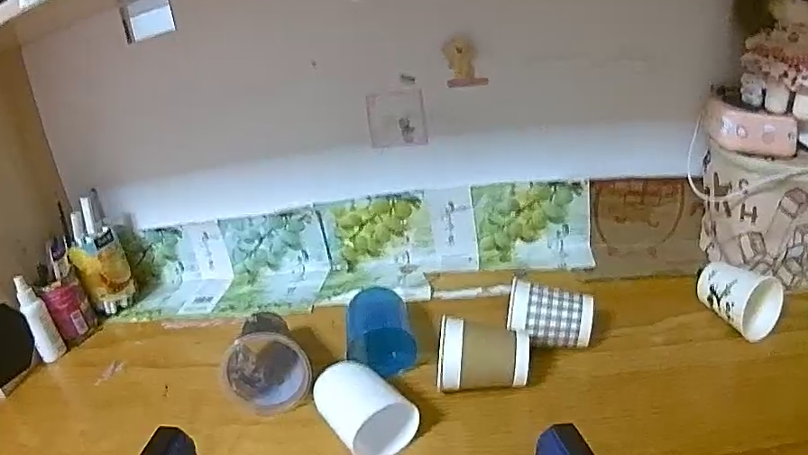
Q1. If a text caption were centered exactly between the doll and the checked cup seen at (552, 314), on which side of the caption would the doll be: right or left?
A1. Right.

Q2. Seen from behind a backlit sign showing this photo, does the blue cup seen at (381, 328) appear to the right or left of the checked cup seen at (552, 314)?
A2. Right.

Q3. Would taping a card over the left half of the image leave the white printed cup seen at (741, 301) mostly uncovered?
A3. Yes.

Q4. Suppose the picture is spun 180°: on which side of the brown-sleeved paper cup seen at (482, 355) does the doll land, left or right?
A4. Left.

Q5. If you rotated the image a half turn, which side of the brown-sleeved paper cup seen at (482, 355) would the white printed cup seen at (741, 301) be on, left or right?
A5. Left.

